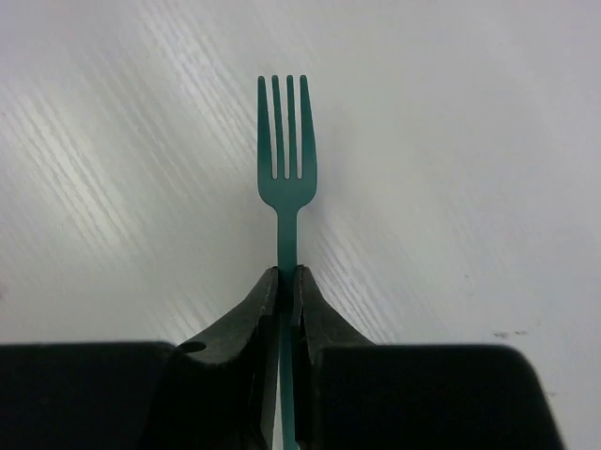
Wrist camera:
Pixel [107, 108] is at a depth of 6.3 inches.
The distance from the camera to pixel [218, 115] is 6.4 inches.
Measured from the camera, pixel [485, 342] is 7.6 inches away.
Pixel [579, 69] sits 6.9 inches from the camera.
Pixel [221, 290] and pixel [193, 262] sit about 0.7 inches from each other.
